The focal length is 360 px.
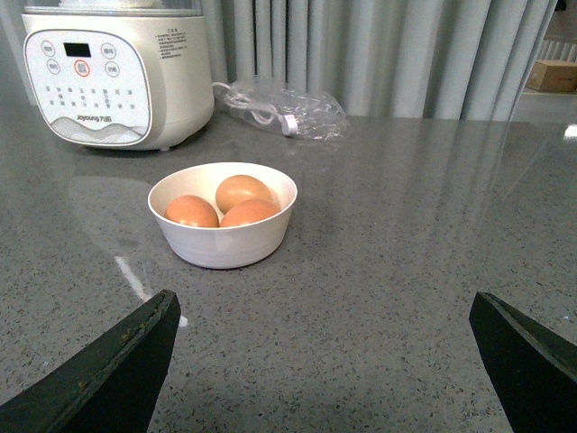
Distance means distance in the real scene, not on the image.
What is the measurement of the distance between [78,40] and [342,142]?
359mm

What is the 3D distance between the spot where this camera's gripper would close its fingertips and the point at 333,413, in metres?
0.11

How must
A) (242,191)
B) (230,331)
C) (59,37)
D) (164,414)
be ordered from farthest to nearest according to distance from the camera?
(59,37)
(242,191)
(230,331)
(164,414)

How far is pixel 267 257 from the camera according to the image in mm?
295

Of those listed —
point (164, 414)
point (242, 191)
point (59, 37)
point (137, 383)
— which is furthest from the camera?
point (59, 37)

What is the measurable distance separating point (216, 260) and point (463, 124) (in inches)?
22.39

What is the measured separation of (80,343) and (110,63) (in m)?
0.33

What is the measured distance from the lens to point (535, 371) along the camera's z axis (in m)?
0.08

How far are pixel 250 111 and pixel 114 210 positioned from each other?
1.156 ft

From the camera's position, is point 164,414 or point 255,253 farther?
point 255,253

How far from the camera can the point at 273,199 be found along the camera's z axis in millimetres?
323

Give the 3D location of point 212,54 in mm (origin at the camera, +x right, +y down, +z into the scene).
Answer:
(-140, -304, 652)

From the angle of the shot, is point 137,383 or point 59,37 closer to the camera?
point 137,383

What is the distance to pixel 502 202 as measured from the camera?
38.8cm

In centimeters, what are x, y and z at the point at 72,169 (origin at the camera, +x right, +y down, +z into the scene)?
(-27.1, -6.5, 44.6)

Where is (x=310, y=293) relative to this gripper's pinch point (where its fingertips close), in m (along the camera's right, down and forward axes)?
(0.008, 0.030, 0.159)

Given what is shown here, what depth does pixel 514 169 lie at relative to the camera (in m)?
0.47

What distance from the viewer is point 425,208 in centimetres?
37.3

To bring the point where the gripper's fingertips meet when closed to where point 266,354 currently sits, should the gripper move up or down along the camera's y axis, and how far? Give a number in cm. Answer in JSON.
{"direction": "down", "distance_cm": 5.7}

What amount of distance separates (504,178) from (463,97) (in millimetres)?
304

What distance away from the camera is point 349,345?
0.720 feet

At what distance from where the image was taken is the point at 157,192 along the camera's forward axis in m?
0.29

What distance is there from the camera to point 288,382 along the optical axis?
197mm

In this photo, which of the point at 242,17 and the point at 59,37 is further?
the point at 242,17

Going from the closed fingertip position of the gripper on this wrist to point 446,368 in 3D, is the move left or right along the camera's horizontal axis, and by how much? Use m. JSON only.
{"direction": "right", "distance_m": 0.083}

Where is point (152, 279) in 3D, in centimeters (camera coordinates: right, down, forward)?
(-10.3, 4.4, 26.9)

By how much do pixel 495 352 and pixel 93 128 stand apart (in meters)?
0.49
